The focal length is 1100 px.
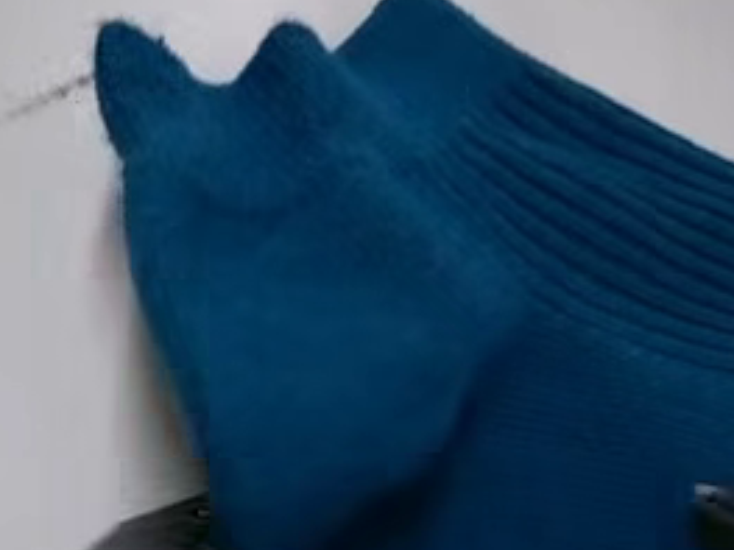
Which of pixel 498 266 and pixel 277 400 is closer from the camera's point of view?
pixel 277 400

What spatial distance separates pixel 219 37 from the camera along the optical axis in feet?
0.446

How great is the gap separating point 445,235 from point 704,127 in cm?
4.7

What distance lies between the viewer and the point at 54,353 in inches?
4.16

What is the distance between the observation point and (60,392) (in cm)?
10.3

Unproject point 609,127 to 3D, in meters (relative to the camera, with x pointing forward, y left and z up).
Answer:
(0.138, -0.030, 0.018)

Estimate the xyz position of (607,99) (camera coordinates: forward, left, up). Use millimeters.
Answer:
(139, -30, 22)

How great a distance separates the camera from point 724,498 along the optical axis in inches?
4.01

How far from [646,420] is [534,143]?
0.128 feet

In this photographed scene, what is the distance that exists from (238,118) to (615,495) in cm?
6.1

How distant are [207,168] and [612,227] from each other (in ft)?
0.160

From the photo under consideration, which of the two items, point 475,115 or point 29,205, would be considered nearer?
point 29,205

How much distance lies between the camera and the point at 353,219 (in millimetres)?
124

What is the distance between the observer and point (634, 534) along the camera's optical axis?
10.9cm

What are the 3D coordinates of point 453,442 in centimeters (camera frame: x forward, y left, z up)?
(10.8, -0.9, -1.7)

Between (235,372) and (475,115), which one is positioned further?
(475,115)

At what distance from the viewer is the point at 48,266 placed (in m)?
0.112

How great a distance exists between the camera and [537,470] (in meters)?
0.111

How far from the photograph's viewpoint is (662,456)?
0.117 metres

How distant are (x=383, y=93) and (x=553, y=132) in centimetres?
2.2

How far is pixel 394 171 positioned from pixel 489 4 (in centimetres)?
3.6
